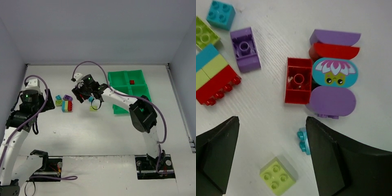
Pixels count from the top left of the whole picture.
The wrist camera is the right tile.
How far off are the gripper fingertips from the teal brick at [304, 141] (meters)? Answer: 0.093 meters
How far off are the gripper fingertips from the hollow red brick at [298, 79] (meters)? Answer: 0.083 meters
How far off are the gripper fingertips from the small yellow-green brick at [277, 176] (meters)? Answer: 0.113 meters
